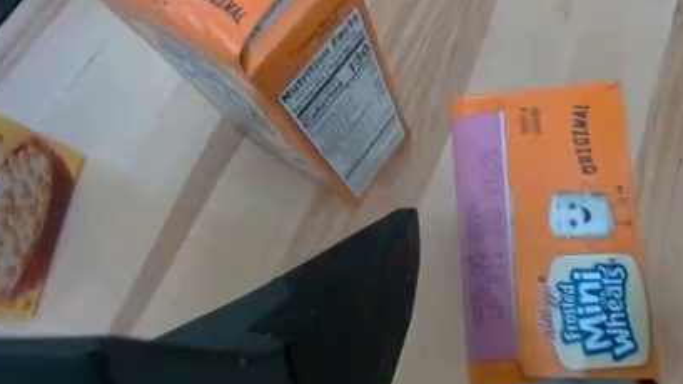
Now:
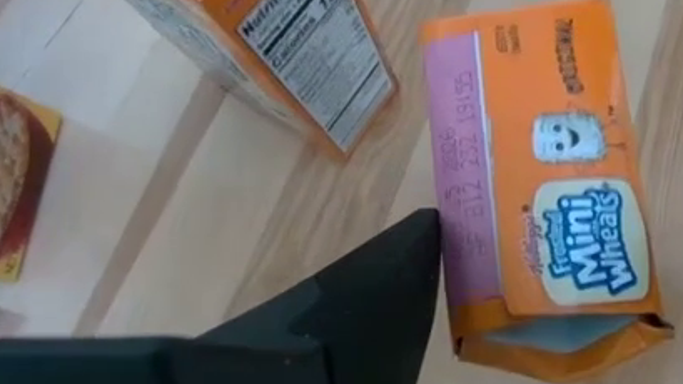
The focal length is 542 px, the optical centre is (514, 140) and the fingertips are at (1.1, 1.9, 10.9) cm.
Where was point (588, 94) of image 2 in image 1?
[600, 175]
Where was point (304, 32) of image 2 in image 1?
[333, 94]
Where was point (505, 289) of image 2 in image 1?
[521, 352]
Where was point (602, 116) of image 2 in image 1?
[612, 195]
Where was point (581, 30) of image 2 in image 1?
[596, 116]
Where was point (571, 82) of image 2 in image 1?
[586, 163]
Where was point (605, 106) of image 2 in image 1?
[615, 185]
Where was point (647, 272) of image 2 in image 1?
[647, 341]
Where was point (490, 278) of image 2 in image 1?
[508, 341]
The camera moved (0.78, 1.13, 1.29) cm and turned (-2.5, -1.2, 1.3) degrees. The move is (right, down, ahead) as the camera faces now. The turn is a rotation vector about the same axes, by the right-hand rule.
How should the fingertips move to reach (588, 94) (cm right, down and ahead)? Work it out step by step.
Match in image 1: (600, 175)
Lens distortion: small
Without the rotation = (600, 175) rotated by (2.5, 1.2, -1.3) degrees = (612, 149)
Parallax in y = 149 - 94 = 55 px
Pixels from centre = 149 - 140 = 9 px
Depth = (focal length * move down - pixels from centre * move ahead) / parallax = (542 * 1.13 - 9 * 1.29) / 55 = (612.46 - 11.61) / 55 = 600.85 / 55 = 10.9 cm
Right of the camera = (x - centre x) * depth / focal length = (588 - 514) * 10.9 / 542 = 1.5 cm
Down from the camera = (y - centre y) * depth / focal length = (94 - 140) * 10.9 / 542 = -0.9 cm
Offset = (right, down, depth) - fingertips = (1.5, -0.9, 10.9) - (1.1, 1.9, 10.9) = (0.4, -2.8, 0.0) cm
Is that point where the fingertips would close? no
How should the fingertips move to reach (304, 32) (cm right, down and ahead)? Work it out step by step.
Match in image 1: (333, 94)
Lens distortion: small
Without the rotation = (333, 94) rotated by (2.5, 1.2, -1.3) degrees = (343, 74)
Parallax in y = 74 - 32 = 42 px
Pixels from centre = 74 - 140 = -66 px
Depth = (focal length * move down - pixels from centre * move ahead) / parallax = (542 * 1.13 - (-66) * 1.29) / 42 = (612.46 - (-85.14)) / 42 = 697.6 / 42 = 16.6 cm
Right of the camera = (x - centre x) * depth / focal length = (304 - 514) * 16.6 / 542 = -6.4 cm
Down from the camera = (y - centre y) * depth / focal length = (32 - 140) * 16.6 / 542 = -3.3 cm
Offset = (right, down, depth) - fingertips = (-6.4, -3.3, 16.6) - (1.1, 1.9, 10.9) = (-7.5, -5.2, 5.7) cm
Is that point where the fingertips would close? no
